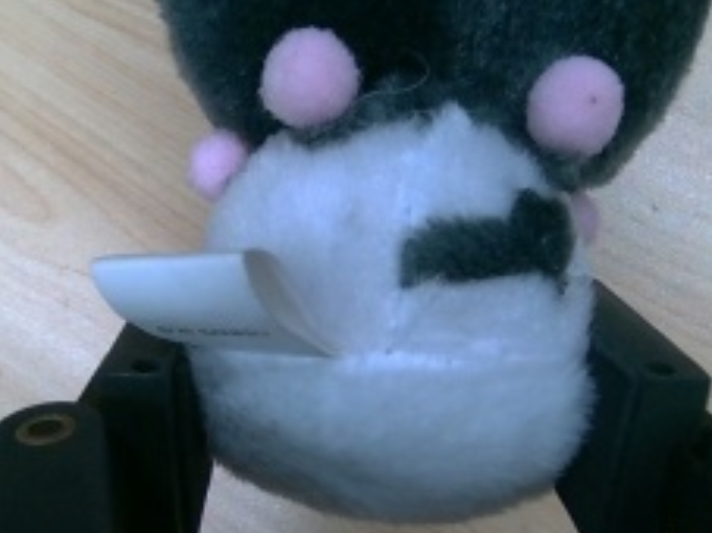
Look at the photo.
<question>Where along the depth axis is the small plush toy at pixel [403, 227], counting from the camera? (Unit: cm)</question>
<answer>6.5 cm.</answer>
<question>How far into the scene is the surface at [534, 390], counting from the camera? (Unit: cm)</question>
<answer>7.2 cm.</answer>
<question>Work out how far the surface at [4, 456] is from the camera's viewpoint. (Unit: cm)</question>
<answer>6.3 cm.</answer>
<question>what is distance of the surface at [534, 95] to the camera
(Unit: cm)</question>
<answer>6.6 cm.</answer>
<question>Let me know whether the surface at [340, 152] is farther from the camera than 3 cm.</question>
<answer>Yes.</answer>
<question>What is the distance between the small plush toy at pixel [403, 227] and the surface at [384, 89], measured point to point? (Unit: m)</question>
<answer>0.014 m.</answer>
